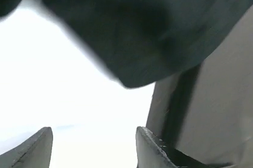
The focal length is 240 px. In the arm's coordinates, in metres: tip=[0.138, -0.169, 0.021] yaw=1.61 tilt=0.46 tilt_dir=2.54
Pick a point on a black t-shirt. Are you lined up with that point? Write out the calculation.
Black t-shirt: pixel (142, 13)
Where the gripper would land: (87, 117)
Error right in the image ≈ 0.034 m
Error up in the image ≈ 0.068 m
Image right, in the arm's axes = (cos(yaw), sin(yaw)) = (cos(1.61), sin(1.61)) = (-0.039, 0.999)
Image up, in the arm's axes = (-sin(yaw), cos(yaw)) = (-0.999, -0.039)
Move = error right × image right + error up × image up = 0.034 × (-0.039, 0.999) + 0.068 × (-0.999, -0.039) = (-0.069, 0.031) m
New position = tip + move = (0.138, -0.169) + (-0.069, 0.031) = (0.069, -0.138) m
Length of the move = √((-0.069)² + 0.031²) = 0.076 m
Lined up (within 0.02 m)? 0.076 ≥ 0.02, so no
